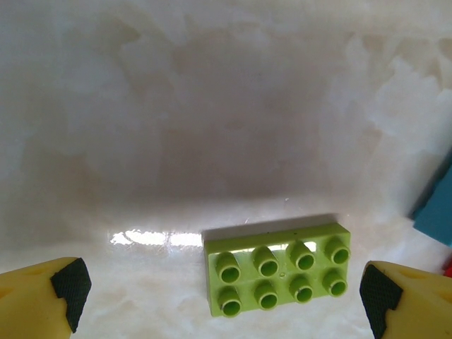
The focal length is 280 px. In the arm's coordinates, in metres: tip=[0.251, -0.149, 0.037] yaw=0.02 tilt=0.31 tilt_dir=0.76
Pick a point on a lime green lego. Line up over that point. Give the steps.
Lime green lego: pixel (279, 268)
Going straight down, the gripper lands at: (214, 249)
Error right in the image ≈ 0.026 m
Error up in the image ≈ -0.009 m
Image right, in the arm's axes = (cos(yaw), sin(yaw)) = (cos(0.02), sin(0.02)) = (1.000, 0.020)
Image up, in the arm's axes = (-sin(yaw), cos(yaw)) = (-0.020, 1.000)
Move = error right × image right + error up × image up = 0.026 × (1.000, 0.020) + (-0.009) × (-0.020, 1.000) = (0.026, -0.008) m
New position = tip + move = (0.251, -0.149) + (0.026, -0.008) = (0.277, -0.157) m
Length of the move = √(0.026² + (-0.008)²) = 0.027 m
Already lined up (within 0.02 m)? 0.027 ≥ 0.02, so no
